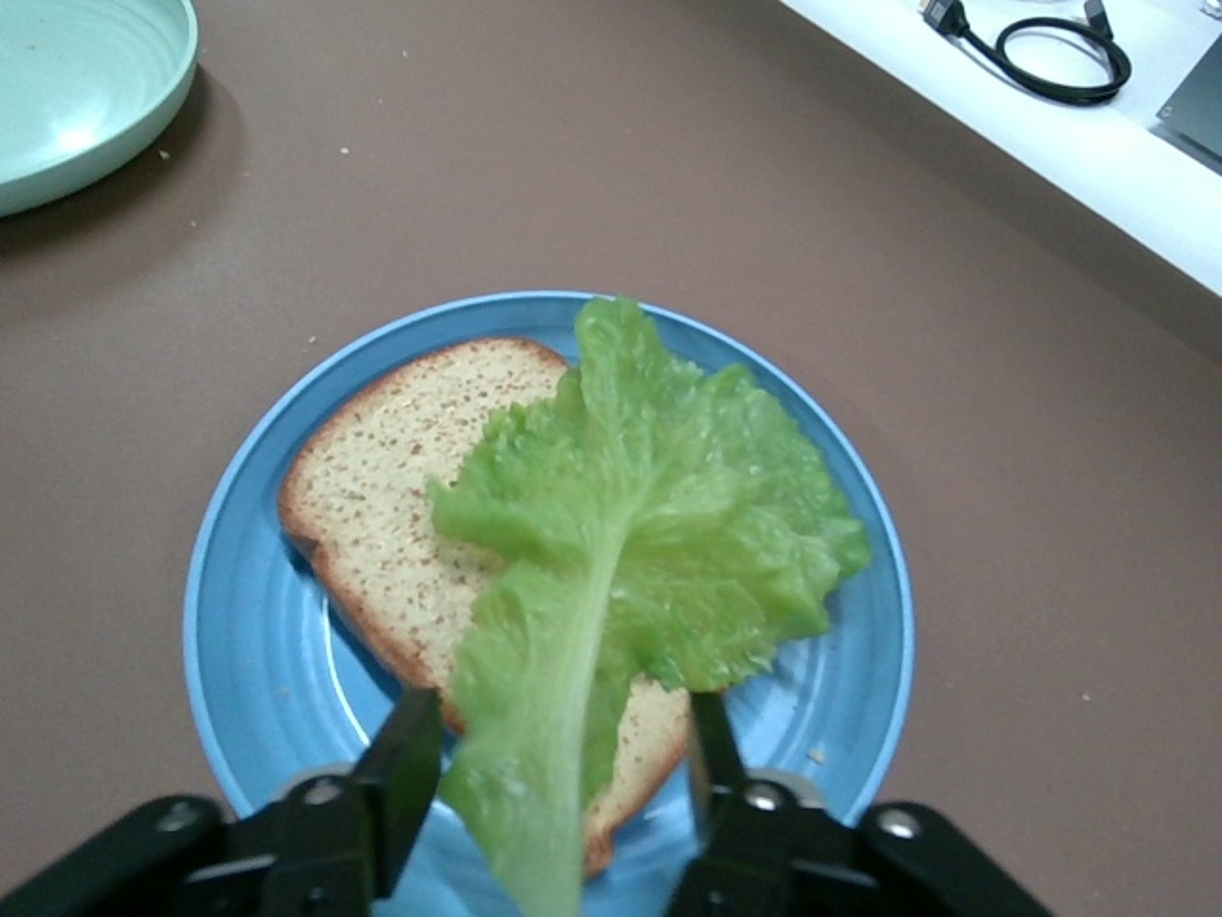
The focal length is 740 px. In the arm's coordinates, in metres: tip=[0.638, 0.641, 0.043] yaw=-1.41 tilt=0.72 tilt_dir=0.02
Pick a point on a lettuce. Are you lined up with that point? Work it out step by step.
Lettuce: at (631, 518)
Going straight down, the gripper lands at: (567, 730)
Error right in the picture ≈ 0.014 m
Error up in the picture ≈ 0.051 m
Picture right, in the arm's axes = (cos(yaw), sin(yaw)) = (cos(-1.41), sin(-1.41)) = (0.160, -0.987)
Picture up, in the arm's axes = (-sin(yaw), cos(yaw)) = (0.987, 0.160)
Move = error right × picture right + error up × picture up = 0.014 × (0.160, -0.987) + 0.051 × (0.987, 0.160) = (0.053, -0.006) m
New position = tip + move = (0.638, 0.641) + (0.053, -0.006) = (0.691, 0.635) m
Length of the move = √(0.053² + (-0.006)²) = 0.053 m
Lined up (within 0.02 m)? 0.053 ≥ 0.02, so no
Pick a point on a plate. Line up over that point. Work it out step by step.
Plate: at (231, 633)
Going straight down, the gripper lands at: (567, 730)
Error right in the picture ≈ -0.085 m
Error up in the picture ≈ 0.028 m
Picture right, in the arm's axes = (cos(yaw), sin(yaw)) = (cos(-1.41), sin(-1.41)) = (0.160, -0.987)
Picture up, in the arm's axes = (-sin(yaw), cos(yaw)) = (0.987, 0.160)
Move = error right × picture right + error up × picture up = -0.085 × (0.160, -0.987) + 0.028 × (0.987, 0.160) = (0.014, 0.088) m
New position = tip + move = (0.638, 0.641) + (0.014, 0.088) = (0.652, 0.729) m
Length of the move = √(0.014² + 0.088²) = 0.089 m
Lined up to begin with (within 0.02 m)? 0.089 ≥ 0.02, so no
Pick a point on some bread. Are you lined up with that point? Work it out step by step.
Bread: at (384, 497)
Going straight down, the gripper lands at: (567, 730)
Error right in the picture ≈ -0.051 m
Error up in the picture ≈ 0.066 m
Picture right, in the arm's axes = (cos(yaw), sin(yaw)) = (cos(-1.41), sin(-1.41)) = (0.160, -0.987)
Picture up, in the arm's axes = (-sin(yaw), cos(yaw)) = (0.987, 0.160)
Move = error right × picture right + error up × picture up = -0.051 × (0.160, -0.987) + 0.066 × (0.987, 0.160) = (0.057, 0.061) m
New position = tip + move = (0.638, 0.641) + (0.057, 0.061) = (0.695, 0.702) m
Length of the move = √(0.057² + 0.061²) = 0.083 m
Lined up (within 0.02 m)? 0.083 ≥ 0.02, so no
